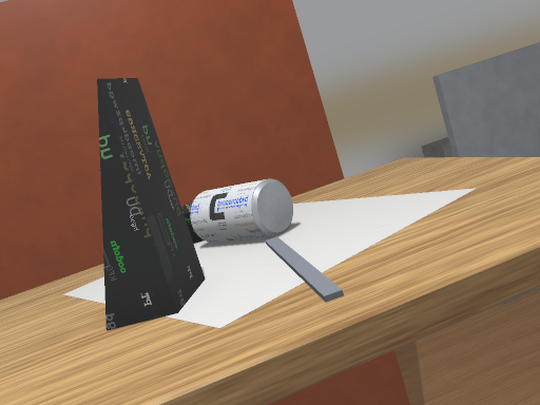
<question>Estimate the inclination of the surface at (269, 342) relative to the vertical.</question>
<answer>Roughly 90 deg.</answer>
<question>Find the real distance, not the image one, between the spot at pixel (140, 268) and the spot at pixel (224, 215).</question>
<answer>Roughly 207 millimetres.</answer>
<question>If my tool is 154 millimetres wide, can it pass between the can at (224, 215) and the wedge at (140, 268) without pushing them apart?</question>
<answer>No.</answer>
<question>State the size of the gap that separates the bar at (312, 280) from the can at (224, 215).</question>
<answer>Roughly 12 millimetres.</answer>
